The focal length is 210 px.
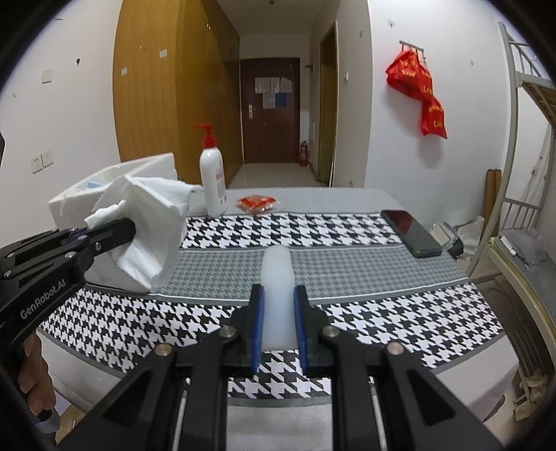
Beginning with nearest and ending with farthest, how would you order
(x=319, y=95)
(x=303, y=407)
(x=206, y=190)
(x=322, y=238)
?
(x=303, y=407)
(x=322, y=238)
(x=206, y=190)
(x=319, y=95)

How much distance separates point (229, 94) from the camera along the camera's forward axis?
2435 mm

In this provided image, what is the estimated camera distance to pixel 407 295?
0.816 ft

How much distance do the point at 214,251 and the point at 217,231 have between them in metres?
0.065

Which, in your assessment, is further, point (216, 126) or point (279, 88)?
point (279, 88)

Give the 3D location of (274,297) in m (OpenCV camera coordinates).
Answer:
(-0.002, 0.033, 0.113)

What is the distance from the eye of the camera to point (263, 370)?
17.8 cm

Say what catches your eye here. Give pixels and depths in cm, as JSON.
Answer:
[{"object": "tissue", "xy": [149, 222], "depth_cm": 12.5}, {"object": "foam box", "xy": [146, 167], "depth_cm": 23.9}, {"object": "white foam strip", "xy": [277, 288], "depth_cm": 11.6}, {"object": "dark phone", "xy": [412, 232], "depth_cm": 36.1}, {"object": "houndstooth tablecloth", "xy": [382, 312], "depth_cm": 23.0}, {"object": "red snack packet", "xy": [257, 202], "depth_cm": 44.8}]

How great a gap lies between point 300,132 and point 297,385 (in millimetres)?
3871

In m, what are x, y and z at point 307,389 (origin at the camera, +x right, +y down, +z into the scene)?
(0.027, 0.143, 0.159)

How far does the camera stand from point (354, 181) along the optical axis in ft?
4.933

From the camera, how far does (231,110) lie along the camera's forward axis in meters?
2.625

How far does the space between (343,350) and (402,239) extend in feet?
1.183

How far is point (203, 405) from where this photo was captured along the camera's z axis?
4.0 cm

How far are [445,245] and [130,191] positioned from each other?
172.0 cm

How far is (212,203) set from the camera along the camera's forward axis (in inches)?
16.75

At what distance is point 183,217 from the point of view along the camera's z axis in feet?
0.377
